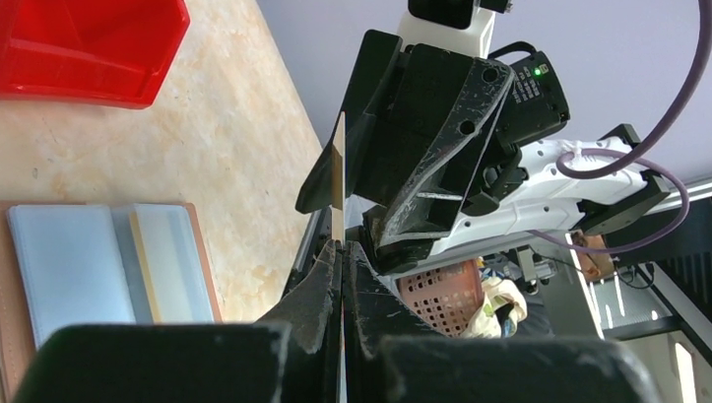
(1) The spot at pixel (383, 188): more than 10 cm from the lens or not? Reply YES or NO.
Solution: YES
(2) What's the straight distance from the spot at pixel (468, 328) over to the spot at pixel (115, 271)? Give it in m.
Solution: 0.798
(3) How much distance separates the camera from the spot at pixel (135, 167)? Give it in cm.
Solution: 29.3
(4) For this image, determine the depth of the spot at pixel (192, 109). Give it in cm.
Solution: 38.7
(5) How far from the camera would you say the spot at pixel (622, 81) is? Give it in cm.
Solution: 72.3
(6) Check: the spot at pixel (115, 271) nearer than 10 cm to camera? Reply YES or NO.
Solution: NO
